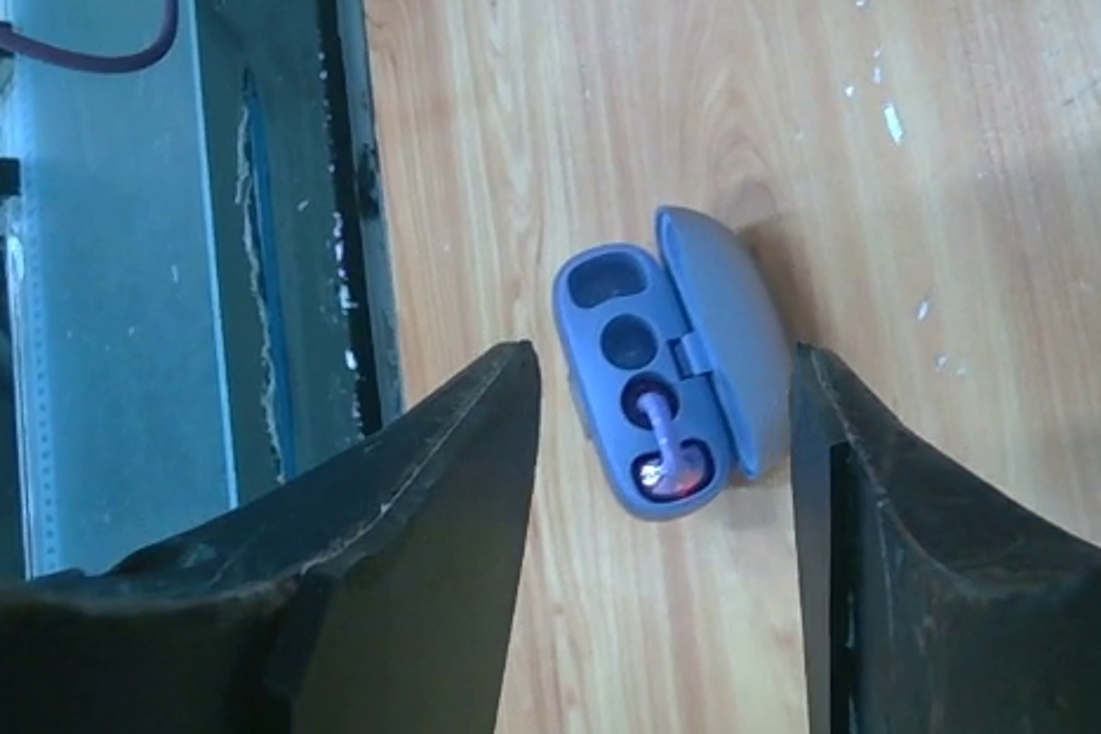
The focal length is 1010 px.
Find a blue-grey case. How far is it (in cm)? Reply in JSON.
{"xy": [669, 323], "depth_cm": 22.7}
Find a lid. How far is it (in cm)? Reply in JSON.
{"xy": [739, 347], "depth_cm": 21.1}
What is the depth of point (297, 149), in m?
0.412
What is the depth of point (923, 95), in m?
0.201
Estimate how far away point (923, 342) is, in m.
0.201
